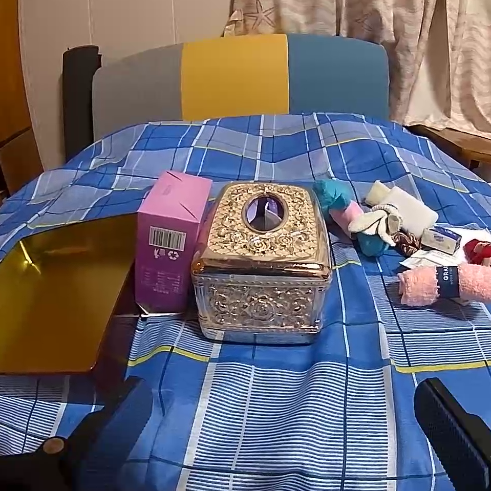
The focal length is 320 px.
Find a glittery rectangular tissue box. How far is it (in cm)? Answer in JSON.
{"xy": [260, 265], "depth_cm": 25.2}
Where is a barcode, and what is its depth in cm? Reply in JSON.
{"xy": [161, 238], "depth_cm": 27.1}
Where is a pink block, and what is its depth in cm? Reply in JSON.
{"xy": [170, 214], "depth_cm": 26.2}
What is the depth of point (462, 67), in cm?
97.2
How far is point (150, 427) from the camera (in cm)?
23.6
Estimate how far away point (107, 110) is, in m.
0.920
